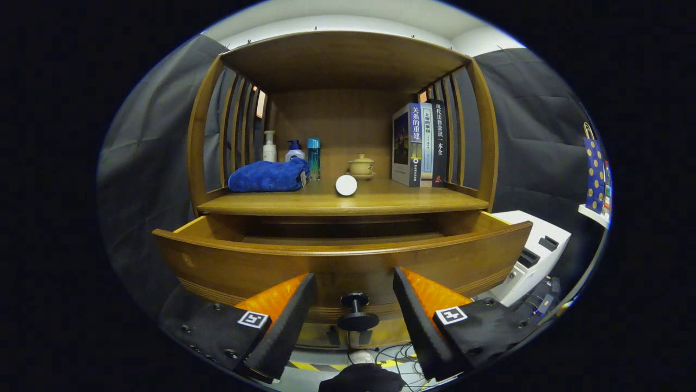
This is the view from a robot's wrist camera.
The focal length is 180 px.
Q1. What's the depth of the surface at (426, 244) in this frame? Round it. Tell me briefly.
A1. Along the camera's viewing axis, the surface at (426, 244) is 15 cm out.

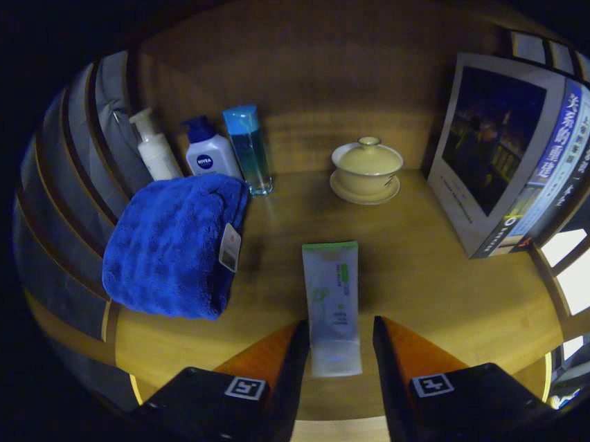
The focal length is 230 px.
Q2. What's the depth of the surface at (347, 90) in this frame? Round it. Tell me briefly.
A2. Along the camera's viewing axis, the surface at (347, 90) is 26 cm out.

